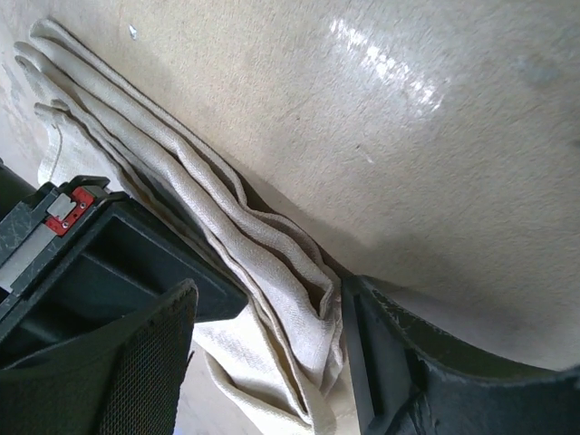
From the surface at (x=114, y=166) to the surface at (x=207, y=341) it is 11.3 cm.
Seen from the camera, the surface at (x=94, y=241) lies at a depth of 15.6 cm.
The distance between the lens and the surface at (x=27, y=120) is 34.0 cm.
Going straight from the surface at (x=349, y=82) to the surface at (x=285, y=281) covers 8.1 cm.
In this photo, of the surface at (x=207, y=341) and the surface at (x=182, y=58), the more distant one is the surface at (x=207, y=341).
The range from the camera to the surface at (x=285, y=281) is 15.7 cm.
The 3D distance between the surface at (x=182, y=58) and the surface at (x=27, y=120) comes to 26.2 cm.
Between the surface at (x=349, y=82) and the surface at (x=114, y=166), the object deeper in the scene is the surface at (x=114, y=166).
